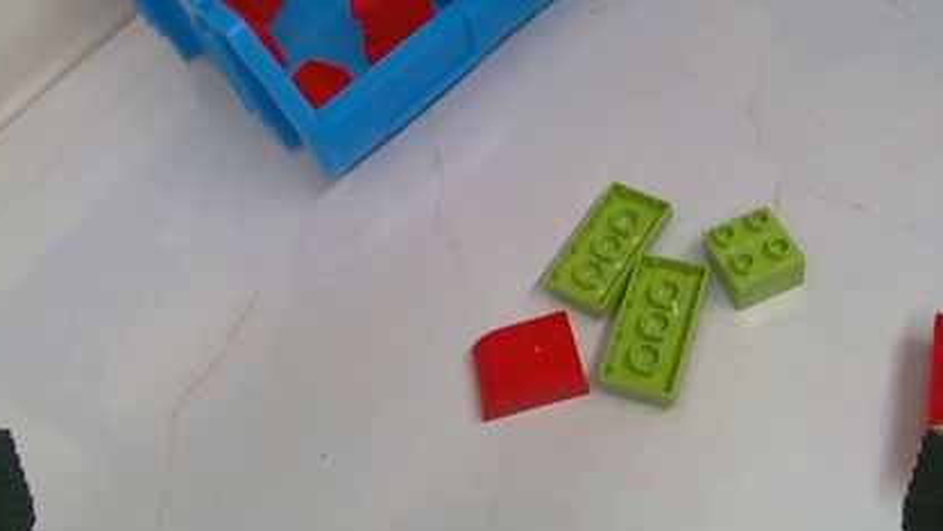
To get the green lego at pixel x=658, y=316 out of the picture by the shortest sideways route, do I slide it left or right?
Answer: Right.
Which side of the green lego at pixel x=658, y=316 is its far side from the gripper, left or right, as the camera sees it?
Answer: Right.
